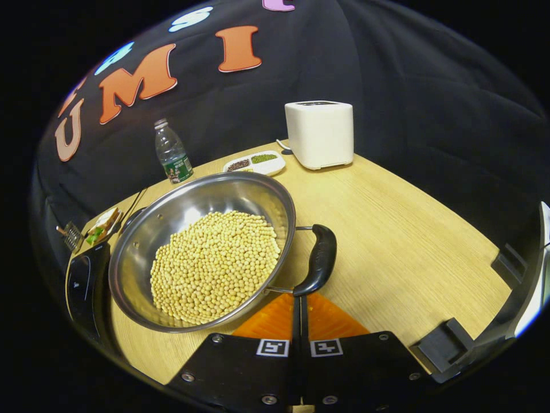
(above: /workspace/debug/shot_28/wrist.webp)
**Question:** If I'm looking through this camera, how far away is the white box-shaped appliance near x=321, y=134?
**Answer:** 30.2cm

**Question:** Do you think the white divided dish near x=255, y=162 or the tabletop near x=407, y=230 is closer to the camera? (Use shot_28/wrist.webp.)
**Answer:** the tabletop

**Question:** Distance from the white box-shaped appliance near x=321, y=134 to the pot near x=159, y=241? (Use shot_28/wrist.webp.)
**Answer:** 34.1cm

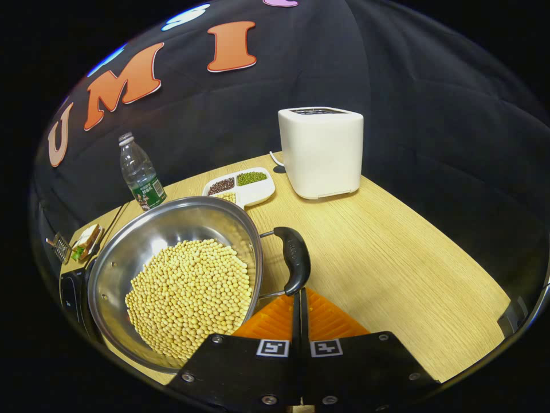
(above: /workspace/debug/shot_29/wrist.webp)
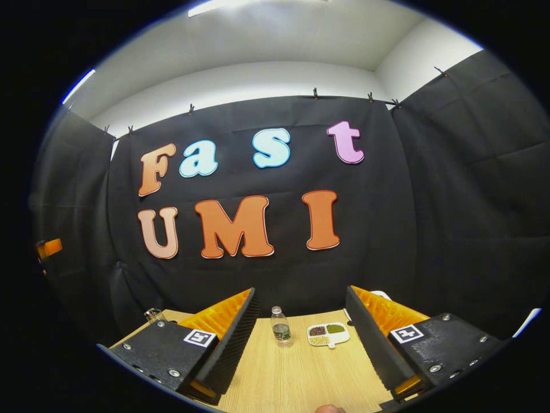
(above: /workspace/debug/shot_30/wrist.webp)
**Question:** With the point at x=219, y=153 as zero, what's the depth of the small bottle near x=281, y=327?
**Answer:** -39.6cm

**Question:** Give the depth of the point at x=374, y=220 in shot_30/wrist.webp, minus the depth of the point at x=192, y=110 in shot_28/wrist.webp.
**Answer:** 26.6cm

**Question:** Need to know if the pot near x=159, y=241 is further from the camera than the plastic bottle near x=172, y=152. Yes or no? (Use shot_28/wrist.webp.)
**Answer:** no

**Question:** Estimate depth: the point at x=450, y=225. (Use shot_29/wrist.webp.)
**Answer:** 39.2cm

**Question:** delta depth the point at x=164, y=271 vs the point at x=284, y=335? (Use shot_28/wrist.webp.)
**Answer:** 12.3cm

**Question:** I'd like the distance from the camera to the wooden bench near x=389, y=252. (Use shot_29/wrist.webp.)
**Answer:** 17.6cm

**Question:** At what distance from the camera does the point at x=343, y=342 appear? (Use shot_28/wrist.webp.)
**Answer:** 5.6cm

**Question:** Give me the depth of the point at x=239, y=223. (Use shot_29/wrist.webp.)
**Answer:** 19.4cm

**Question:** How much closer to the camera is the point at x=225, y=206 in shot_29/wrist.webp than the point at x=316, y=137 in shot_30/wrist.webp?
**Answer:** 63.1cm

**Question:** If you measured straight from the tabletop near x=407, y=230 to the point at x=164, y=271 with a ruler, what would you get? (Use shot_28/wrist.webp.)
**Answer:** 32.3cm

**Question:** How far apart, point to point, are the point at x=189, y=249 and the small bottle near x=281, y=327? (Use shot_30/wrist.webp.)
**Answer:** 56.2cm

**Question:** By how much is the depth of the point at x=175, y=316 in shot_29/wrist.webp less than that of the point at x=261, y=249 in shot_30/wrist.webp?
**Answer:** 64.4cm

